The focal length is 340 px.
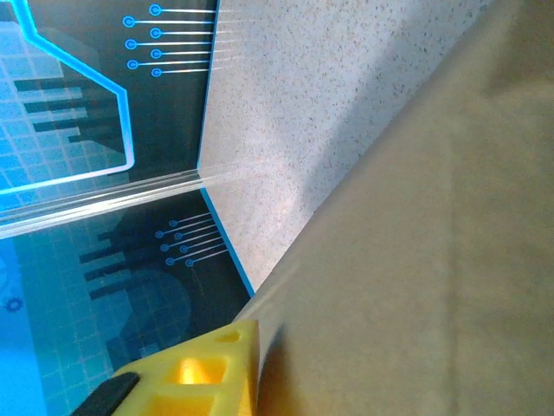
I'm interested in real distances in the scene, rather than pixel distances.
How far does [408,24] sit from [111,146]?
61.5 centimetres

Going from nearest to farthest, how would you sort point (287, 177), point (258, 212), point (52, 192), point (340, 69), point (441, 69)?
point (441, 69)
point (340, 69)
point (287, 177)
point (258, 212)
point (52, 192)

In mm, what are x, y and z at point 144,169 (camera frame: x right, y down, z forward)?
(-312, -98, 790)

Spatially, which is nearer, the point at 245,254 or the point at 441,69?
the point at 441,69

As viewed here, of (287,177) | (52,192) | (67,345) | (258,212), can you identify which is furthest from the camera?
(52,192)

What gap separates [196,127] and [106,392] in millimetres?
739

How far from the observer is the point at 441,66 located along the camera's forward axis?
0.771 ft

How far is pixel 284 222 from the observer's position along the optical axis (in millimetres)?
510

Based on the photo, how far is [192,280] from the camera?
2.488ft

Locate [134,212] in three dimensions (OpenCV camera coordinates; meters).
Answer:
(-0.343, 0.003, 0.807)

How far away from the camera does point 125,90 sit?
0.594m

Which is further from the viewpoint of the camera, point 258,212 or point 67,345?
point 67,345

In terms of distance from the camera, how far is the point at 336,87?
0.339 m

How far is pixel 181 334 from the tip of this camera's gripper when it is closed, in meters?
0.667

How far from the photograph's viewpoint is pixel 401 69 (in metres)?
0.269

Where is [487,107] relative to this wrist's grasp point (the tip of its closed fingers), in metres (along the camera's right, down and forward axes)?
(0.110, -0.090, 0.085)

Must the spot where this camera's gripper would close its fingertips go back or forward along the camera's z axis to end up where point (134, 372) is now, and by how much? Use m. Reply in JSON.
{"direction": "back", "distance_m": 0.028}

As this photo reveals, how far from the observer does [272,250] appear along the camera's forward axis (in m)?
0.579

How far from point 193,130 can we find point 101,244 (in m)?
0.324

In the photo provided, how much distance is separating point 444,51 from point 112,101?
558 millimetres

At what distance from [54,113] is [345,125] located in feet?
1.675

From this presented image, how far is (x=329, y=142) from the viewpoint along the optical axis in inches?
14.62

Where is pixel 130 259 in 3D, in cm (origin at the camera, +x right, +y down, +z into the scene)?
(-32.6, 10.6, 74.4)

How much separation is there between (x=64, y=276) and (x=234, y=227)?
0.362 meters

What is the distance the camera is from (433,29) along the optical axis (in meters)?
0.238

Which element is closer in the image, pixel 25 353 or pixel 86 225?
pixel 25 353

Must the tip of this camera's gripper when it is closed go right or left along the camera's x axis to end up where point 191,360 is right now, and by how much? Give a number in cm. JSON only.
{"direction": "left", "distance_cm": 2.0}
